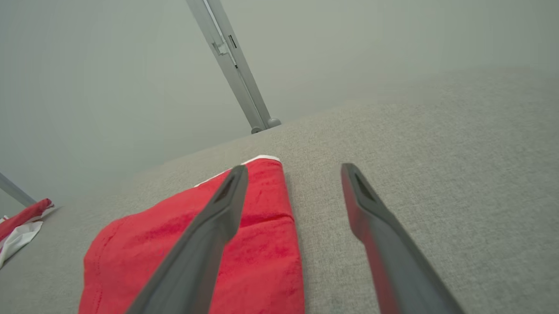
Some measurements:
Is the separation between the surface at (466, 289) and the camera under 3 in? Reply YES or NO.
NO

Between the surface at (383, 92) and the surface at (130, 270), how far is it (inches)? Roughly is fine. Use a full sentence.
Measured in 3D, the distance from the surface at (130, 270) to the surface at (383, 92) is 16 in.

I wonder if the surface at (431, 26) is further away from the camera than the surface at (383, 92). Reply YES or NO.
YES

